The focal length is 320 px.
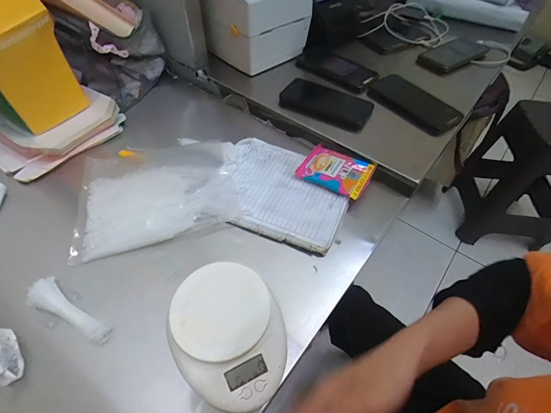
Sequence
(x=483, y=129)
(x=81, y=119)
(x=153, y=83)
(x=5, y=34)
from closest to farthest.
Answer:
(x=5, y=34) < (x=81, y=119) < (x=153, y=83) < (x=483, y=129)

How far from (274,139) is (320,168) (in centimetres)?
15.2

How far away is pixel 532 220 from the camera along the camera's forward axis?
1194 millimetres

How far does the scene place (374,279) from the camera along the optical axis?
1326 millimetres

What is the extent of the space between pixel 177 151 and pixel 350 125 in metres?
0.309

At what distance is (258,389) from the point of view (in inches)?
12.32

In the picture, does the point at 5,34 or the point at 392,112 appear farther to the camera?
the point at 392,112

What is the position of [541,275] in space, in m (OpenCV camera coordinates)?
(0.274, 0.071, 0.323)

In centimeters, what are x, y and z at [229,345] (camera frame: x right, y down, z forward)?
(-4.6, 14.0, 32.0)

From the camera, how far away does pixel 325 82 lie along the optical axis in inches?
25.90

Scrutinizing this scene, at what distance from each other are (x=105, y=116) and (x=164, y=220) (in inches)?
10.65

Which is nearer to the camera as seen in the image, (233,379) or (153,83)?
(233,379)

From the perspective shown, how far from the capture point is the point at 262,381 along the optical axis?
31.7 cm

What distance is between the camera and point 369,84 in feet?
2.061

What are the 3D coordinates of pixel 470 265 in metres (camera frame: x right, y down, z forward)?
(0.798, 0.243, 1.288)

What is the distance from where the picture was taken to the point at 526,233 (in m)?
1.243

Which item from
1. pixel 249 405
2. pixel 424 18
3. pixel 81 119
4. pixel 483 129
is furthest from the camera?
pixel 483 129

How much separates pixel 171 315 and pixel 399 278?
118.5 cm

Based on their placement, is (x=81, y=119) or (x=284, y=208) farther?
(x=81, y=119)

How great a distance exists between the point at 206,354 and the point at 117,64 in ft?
1.855

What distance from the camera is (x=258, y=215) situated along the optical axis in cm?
45.2

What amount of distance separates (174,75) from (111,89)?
136mm

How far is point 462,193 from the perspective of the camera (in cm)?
142.6
